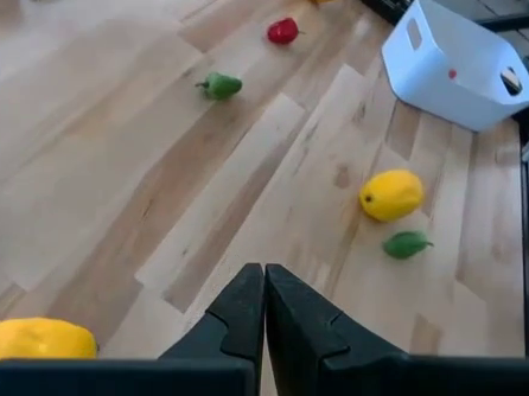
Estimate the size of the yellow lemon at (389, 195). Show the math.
Actual span ≈ 5.8 cm
Edges: (362, 205), (422, 185)
Span in the image = √((422 − 362)² + (205 − 185)²) = 63 px
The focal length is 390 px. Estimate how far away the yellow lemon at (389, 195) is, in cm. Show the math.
Depth = focal length × actual span ÷ span in the image = 390 × 5.8 ÷ 63 = 35.9 cm
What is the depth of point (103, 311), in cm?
24.8
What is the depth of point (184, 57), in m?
0.395
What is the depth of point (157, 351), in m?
0.249
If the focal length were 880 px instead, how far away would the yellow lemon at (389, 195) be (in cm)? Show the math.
Depth = focal length × actual span ÷ span in the image = 880 × 5.8 ÷ 63 = 81.0 cm
